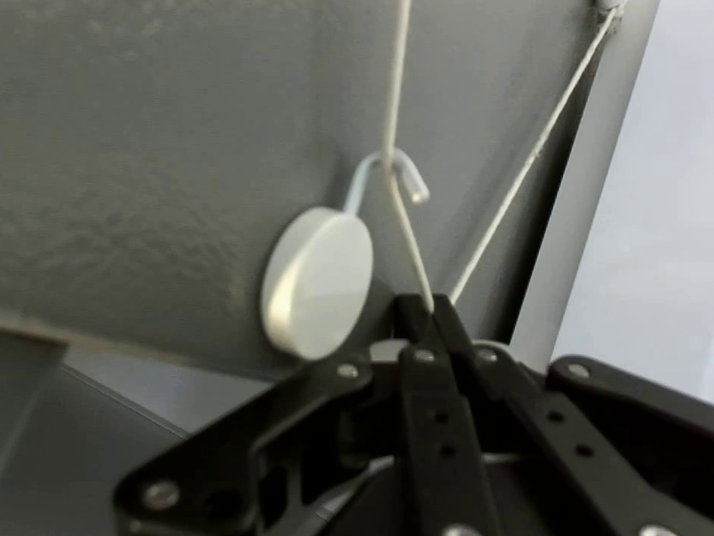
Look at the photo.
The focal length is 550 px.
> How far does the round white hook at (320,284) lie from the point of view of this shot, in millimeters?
119
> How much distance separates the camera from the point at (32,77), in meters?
0.064
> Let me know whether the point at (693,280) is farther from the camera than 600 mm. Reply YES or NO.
NO.
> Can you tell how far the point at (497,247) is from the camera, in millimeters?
257
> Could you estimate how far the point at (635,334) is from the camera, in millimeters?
254
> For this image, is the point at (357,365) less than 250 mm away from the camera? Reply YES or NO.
YES.
